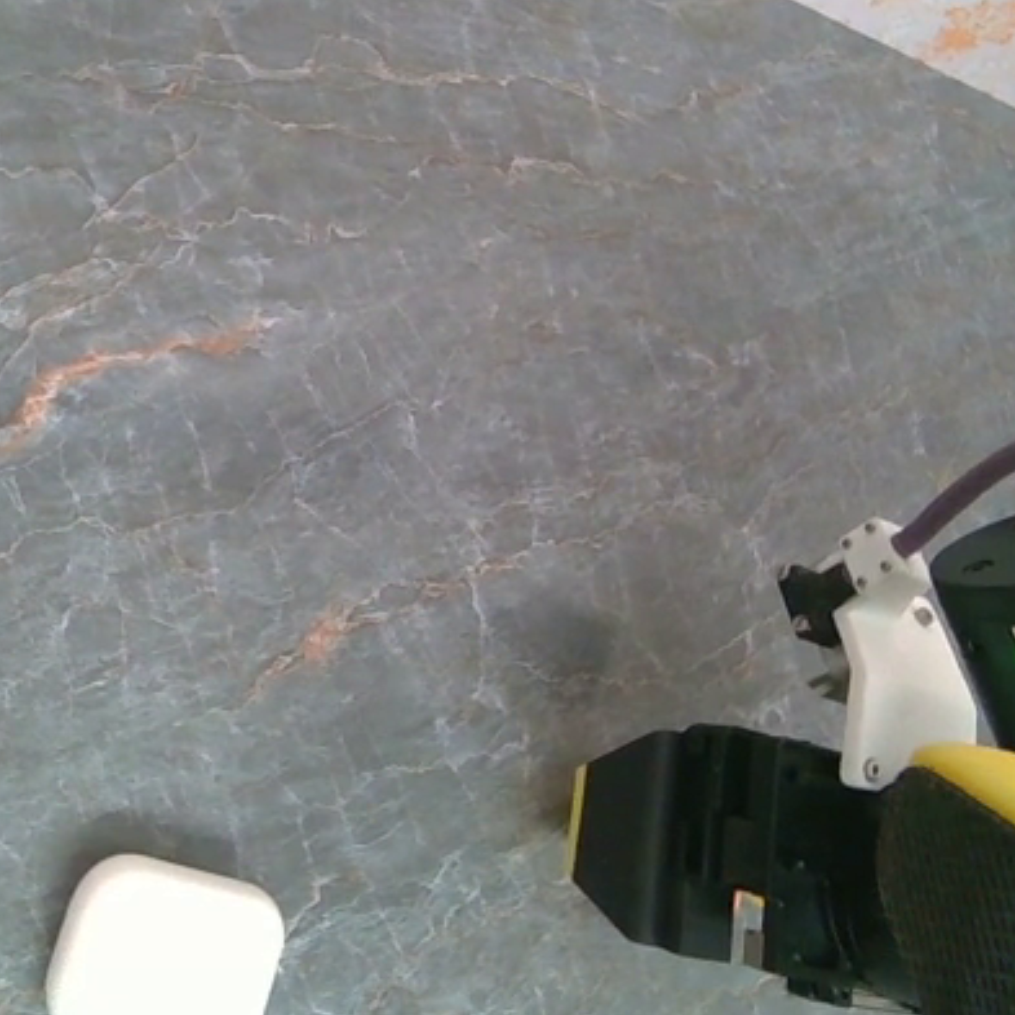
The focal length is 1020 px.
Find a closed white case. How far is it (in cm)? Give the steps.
Location: (161, 949)
Opposite edges: (55, 942), (282, 942)
Span in pixels = 282 − 55 = 227 px
Actual span ≈ 6.0 cm
Depth = focal length × actual span / span in pixels = 1020 × 6.0 / 227 = 27.0 cm
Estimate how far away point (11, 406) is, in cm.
29.0
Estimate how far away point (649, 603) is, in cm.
39.5
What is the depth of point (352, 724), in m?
0.320
